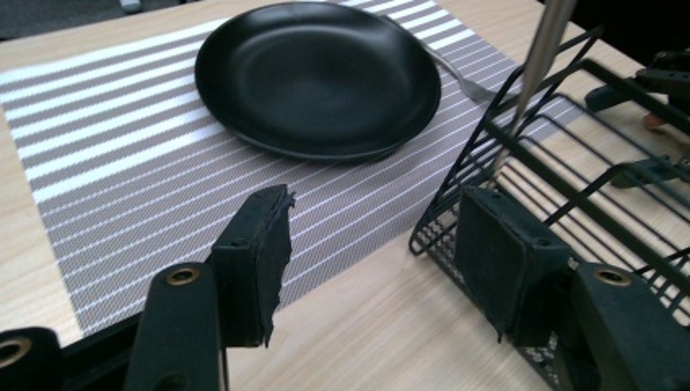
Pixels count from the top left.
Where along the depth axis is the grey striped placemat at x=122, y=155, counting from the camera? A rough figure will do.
265mm.
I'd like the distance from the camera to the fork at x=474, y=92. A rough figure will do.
351mm.
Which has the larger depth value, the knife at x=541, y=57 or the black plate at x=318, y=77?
The black plate.
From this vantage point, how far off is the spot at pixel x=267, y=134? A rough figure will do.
274mm.
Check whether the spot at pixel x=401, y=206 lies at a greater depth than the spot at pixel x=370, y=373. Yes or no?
Yes.
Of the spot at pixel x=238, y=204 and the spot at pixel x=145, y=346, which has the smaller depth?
The spot at pixel x=145, y=346.
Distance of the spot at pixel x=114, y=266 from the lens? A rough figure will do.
219mm.
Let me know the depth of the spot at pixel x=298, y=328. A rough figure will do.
211mm.
